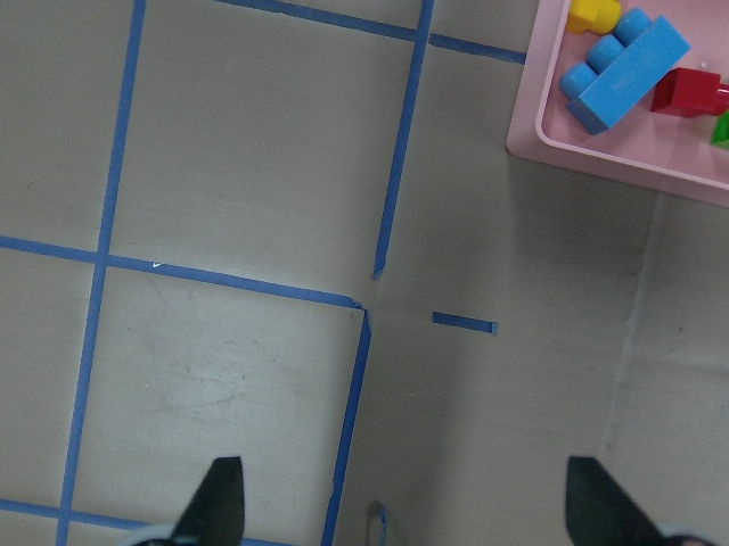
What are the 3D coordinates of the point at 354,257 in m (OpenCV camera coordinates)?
(-0.011, -0.016, 0.472)

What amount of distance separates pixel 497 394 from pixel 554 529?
0.144m

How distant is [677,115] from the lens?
46.1cm

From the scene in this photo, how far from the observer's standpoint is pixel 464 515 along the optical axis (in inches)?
19.51

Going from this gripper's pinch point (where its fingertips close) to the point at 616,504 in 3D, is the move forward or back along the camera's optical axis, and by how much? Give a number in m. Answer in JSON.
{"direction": "back", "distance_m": 0.043}

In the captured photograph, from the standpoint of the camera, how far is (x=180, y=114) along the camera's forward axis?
0.456m

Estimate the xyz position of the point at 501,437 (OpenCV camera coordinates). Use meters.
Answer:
(0.125, 0.151, 0.490)

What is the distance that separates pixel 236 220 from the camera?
46.5cm

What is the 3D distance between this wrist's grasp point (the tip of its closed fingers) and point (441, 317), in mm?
324

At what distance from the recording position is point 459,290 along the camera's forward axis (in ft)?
1.568

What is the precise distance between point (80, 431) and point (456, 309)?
0.357 meters

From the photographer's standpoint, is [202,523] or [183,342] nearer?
[202,523]

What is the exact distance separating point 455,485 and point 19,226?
0.453 m

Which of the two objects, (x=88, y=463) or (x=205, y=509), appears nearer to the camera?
(x=205, y=509)

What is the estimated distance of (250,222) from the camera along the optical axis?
46.6cm

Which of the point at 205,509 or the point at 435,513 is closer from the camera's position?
the point at 205,509

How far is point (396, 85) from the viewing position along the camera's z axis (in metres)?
0.461

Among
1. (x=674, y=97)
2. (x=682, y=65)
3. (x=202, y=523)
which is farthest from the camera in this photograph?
(x=682, y=65)

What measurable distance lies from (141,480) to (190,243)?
222mm

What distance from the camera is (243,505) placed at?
0.483 feet

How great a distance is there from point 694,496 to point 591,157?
355 mm

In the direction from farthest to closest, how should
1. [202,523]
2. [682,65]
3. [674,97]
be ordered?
1. [682,65]
2. [674,97]
3. [202,523]

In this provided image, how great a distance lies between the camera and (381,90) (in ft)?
1.511

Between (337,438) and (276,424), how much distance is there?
58 millimetres

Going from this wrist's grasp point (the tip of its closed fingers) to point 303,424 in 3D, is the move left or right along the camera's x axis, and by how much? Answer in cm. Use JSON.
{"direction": "left", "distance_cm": 7.1}

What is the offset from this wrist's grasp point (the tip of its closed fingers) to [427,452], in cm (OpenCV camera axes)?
(4.3, 10.7, 32.9)

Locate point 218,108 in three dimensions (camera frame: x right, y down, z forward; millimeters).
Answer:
(-129, -144, 457)
